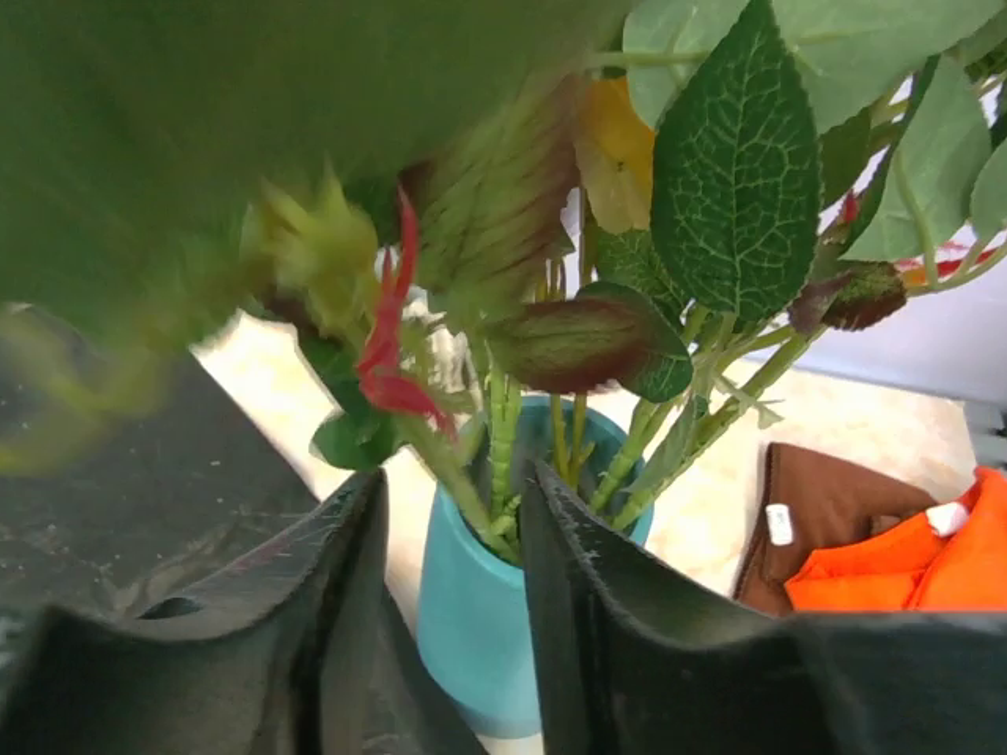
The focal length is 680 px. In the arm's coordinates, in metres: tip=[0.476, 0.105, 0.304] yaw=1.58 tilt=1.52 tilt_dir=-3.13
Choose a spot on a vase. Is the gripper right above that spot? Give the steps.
Vase: pixel (474, 636)
Going straight down, the gripper lands at: (443, 713)
Gap right in the picture ≈ 0.010 m
Gap up in the picture ≈ 0.007 m
Picture right, in the arm's axes = (cos(yaw), sin(yaw)) = (cos(1.58), sin(1.58)) = (-0.009, 1.000)
Picture up, in the arm's axes = (-sin(yaw), cos(yaw)) = (-1.000, -0.009)
Move = gap right · picture right + gap up · picture up = 0.010 · (-0.009, 1.000) + 0.007 · (-1.000, -0.009) = (-0.007, 0.010) m
New position = tip + move = (0.476, 0.105) + (-0.007, 0.010) = (0.469, 0.115) m
Length of the move = √((-0.007)² + 0.010²) = 0.012 m
Lined up (within 0.02 m)? 0.012 < 0.02, so yes
